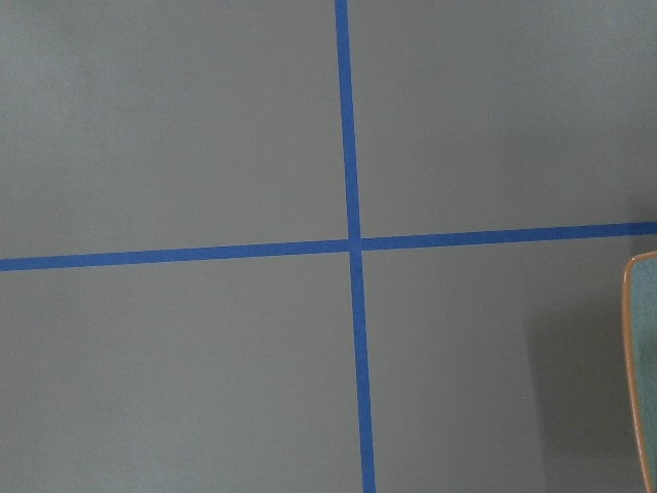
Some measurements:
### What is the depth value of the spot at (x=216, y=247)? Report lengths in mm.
390

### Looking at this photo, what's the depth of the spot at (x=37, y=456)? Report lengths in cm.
38.9

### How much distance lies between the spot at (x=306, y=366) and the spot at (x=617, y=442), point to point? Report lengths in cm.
25.2

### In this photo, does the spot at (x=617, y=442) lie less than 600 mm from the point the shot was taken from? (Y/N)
Y.

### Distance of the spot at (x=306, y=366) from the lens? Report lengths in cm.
38.4

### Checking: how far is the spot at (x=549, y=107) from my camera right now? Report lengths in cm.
38.5

